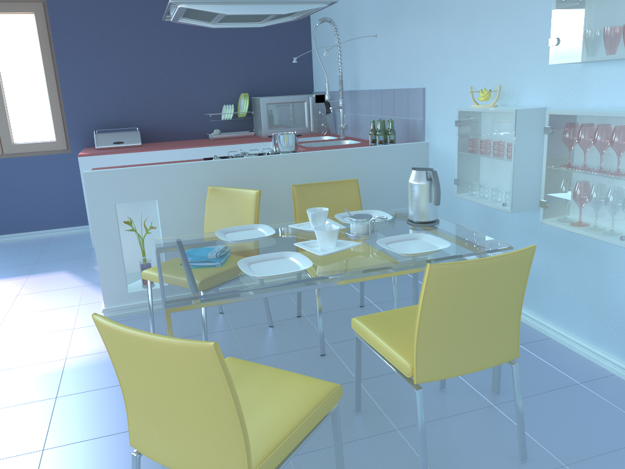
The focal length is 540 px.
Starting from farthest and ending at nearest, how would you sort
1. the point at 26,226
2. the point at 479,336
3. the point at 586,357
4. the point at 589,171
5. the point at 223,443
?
the point at 26,226 > the point at 586,357 > the point at 589,171 > the point at 479,336 > the point at 223,443

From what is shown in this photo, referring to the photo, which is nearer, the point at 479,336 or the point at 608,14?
the point at 479,336

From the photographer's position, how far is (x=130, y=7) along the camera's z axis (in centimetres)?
459

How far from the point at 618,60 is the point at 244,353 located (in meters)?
1.90

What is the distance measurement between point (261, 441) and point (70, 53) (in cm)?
429

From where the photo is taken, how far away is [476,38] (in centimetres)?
273

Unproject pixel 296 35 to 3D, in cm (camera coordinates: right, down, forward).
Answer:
(-15, -186, 507)

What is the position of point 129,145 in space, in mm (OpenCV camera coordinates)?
(-1536, -749, 4533)

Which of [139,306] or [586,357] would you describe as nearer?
[586,357]

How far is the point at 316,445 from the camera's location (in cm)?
181

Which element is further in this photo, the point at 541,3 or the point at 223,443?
the point at 541,3

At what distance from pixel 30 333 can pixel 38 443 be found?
107 cm

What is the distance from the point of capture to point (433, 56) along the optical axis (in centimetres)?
313

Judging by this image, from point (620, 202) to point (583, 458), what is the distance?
84 cm

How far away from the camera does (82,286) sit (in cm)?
348

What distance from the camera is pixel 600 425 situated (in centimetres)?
183

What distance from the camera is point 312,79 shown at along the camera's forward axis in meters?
5.21

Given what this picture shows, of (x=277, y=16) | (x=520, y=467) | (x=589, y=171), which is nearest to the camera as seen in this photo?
(x=520, y=467)

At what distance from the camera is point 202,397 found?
3.58ft

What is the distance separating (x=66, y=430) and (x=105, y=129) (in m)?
3.36

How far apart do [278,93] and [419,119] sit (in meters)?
2.14

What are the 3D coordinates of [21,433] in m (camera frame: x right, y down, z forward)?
(-1.05, 0.72, 1.96)

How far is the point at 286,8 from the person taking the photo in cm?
288
